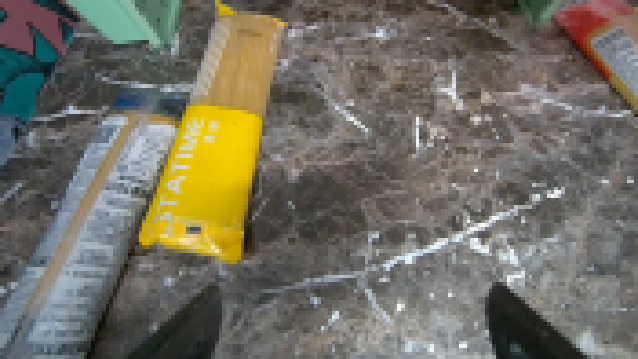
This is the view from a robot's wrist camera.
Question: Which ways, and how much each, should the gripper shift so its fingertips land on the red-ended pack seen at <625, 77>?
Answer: Right: 12.7 inches, up: 0.4 inches, forward: 9.8 inches.

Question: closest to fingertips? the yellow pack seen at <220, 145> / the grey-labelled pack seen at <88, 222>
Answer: The yellow pack.

